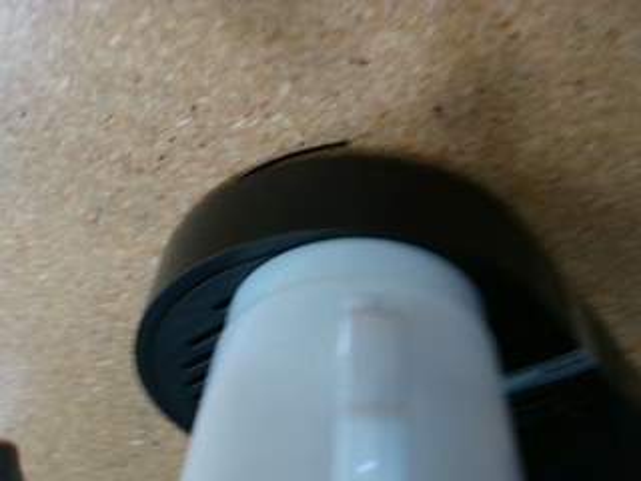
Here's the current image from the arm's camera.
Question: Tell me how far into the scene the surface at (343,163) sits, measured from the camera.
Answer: Somewhere near 15.0cm.

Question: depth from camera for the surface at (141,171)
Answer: That's 16.2cm.

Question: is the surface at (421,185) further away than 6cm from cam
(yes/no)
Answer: Yes

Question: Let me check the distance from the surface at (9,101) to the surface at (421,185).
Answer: Somewhere around 10.1cm.

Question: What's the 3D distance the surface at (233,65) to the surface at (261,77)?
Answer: About 0.7cm, straight-line.

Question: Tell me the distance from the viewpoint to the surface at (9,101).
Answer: The surface at (9,101) sits about 14.9cm away.

